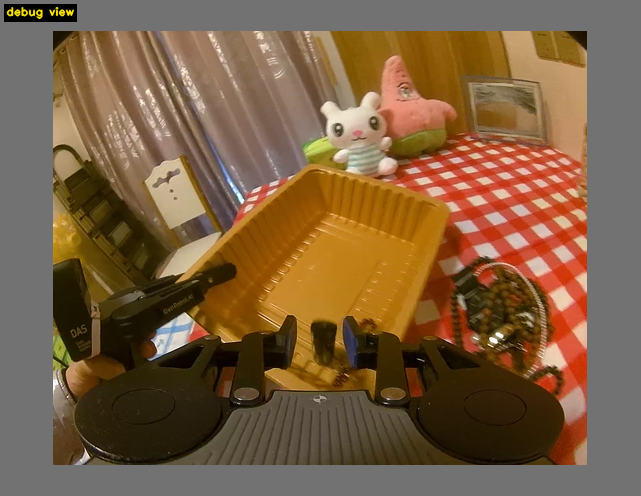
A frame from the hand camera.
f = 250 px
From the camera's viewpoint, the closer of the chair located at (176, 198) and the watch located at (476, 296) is the watch.
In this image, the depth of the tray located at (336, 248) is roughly thirty-four centimetres.
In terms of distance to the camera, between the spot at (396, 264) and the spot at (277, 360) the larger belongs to the spot at (396, 264).
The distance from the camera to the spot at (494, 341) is seventeen centimetres.
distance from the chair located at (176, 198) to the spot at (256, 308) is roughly one hundred thirty-four centimetres
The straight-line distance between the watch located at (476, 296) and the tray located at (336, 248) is nineteen centimetres.
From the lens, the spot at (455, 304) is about twenty-four centimetres away.
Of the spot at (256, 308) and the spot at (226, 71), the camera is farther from the spot at (226, 71).
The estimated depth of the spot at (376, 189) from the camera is thirty-two centimetres.
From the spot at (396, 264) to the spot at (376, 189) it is ten centimetres.
